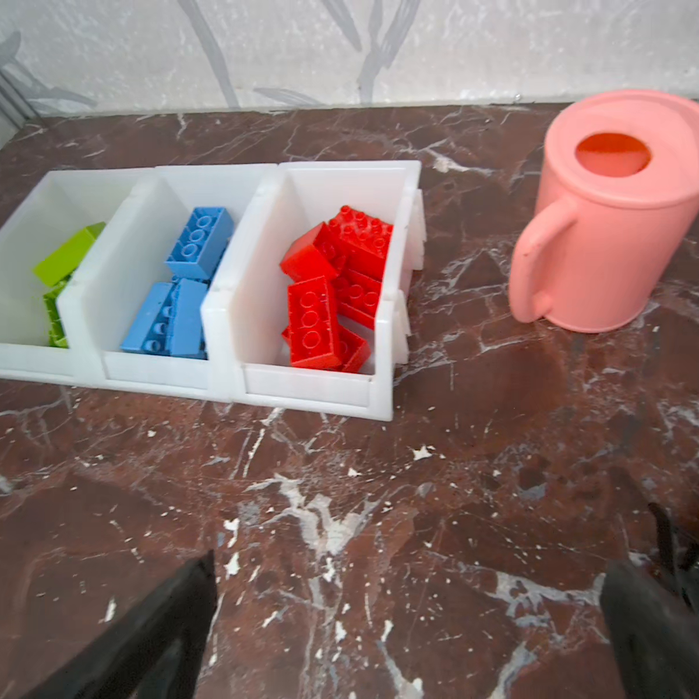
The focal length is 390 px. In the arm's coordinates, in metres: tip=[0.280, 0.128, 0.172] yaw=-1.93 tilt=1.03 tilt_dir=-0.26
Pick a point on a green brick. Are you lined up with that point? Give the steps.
Green brick: at (58, 265)
Where the gripper would land if lowered straight down: (443, 600)
Error right in the picture ≈ -0.322 m
Error up in the picture ≈ 0.242 m
Picture right, in the arm's axes = (cos(yaw), sin(yaw)) = (cos(-1.93), sin(-1.93)) = (-0.352, -0.936)
Picture up, in the arm's axes = (-sin(yaw), cos(yaw)) = (0.936, -0.352)
Move = error right × picture right + error up × picture up = -0.322 × (-0.352, -0.936) + 0.242 × (0.936, -0.352) = (0.340, 0.216) m
New position = tip + move = (0.280, 0.128) + (0.340, 0.216) = (0.620, 0.344) m
Length of the move = √(0.340² + 0.216²) = 0.403 m
Lined up (within 0.02 m)? 0.403 ≥ 0.02, so no
